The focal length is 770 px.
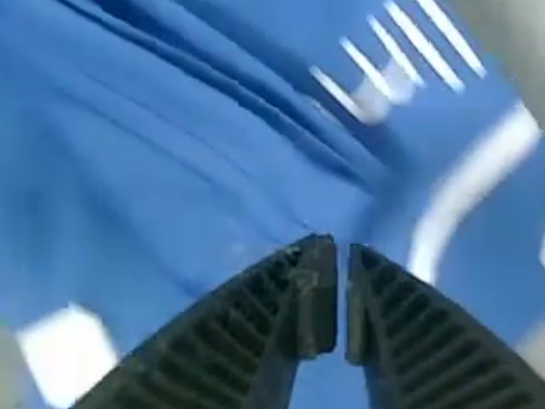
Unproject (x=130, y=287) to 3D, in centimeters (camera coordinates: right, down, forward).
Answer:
(-3.5, 2.0, 20.1)

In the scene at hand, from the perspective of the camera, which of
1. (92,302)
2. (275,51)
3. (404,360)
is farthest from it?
(92,302)

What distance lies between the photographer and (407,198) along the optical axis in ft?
0.612

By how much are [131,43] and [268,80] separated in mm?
32

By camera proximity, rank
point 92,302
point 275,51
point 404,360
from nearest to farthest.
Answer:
point 404,360 → point 275,51 → point 92,302

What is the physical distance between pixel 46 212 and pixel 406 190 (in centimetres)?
8.6

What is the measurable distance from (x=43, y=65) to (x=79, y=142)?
19mm

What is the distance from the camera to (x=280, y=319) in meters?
0.114

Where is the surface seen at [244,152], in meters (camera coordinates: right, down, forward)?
(-0.007, -0.012, 0.185)

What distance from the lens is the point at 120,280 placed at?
20.1cm

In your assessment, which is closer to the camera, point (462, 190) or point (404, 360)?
point (404, 360)

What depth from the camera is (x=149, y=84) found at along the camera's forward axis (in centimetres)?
18.2

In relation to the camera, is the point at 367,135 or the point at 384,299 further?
the point at 367,135

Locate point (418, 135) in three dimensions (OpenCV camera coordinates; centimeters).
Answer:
(3.5, -1.6, 18.1)

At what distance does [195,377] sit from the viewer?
3.99 inches

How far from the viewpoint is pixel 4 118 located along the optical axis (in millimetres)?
188

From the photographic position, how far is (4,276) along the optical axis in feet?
0.663

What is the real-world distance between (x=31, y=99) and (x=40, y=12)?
0.82 inches

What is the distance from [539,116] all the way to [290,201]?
64 millimetres

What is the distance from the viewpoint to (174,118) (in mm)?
185

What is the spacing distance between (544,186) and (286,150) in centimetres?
6.4

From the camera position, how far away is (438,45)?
17.4 centimetres
